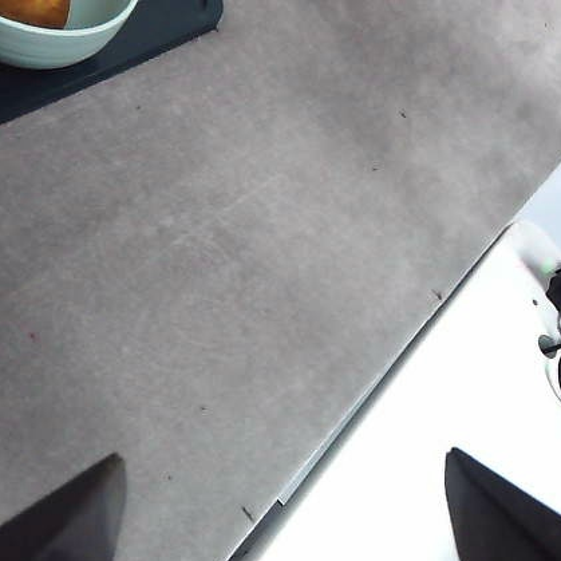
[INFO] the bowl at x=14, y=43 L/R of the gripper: left
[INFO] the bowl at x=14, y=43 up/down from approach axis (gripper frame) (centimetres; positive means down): -9.4
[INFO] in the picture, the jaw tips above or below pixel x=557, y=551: above
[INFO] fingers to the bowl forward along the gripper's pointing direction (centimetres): 22.0
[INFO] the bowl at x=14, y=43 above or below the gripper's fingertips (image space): above
